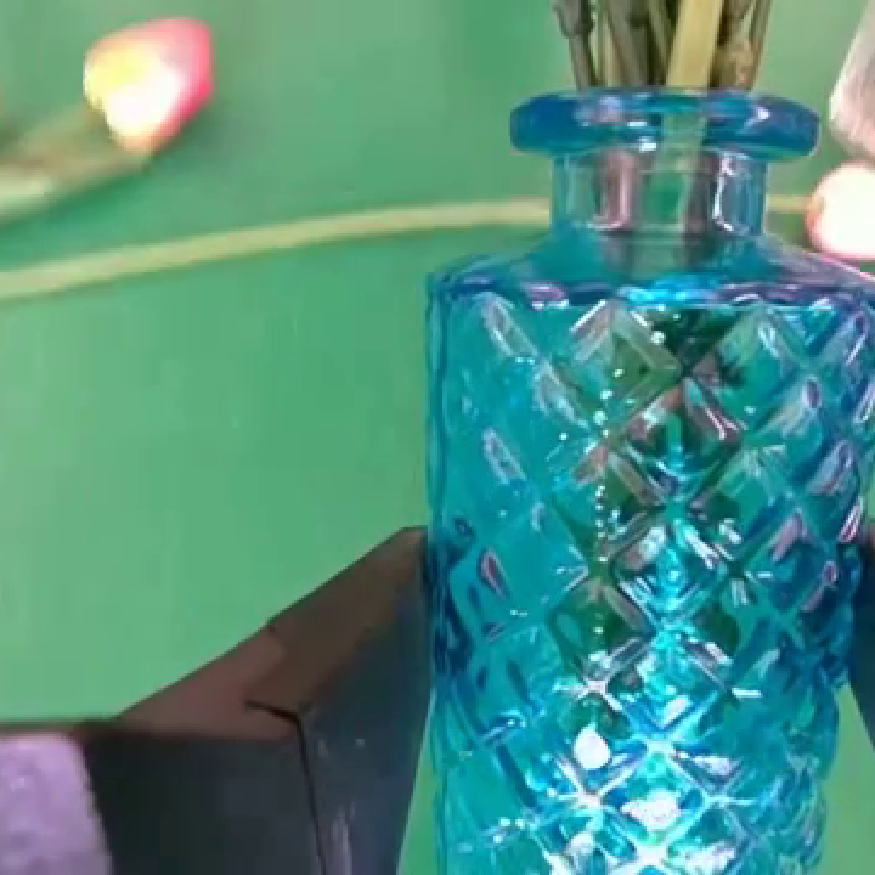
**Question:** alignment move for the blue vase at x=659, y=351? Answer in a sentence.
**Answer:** Relative to where the gripper currently aims, the blue vase lies 0.001 m to the right and 0.036 m up.

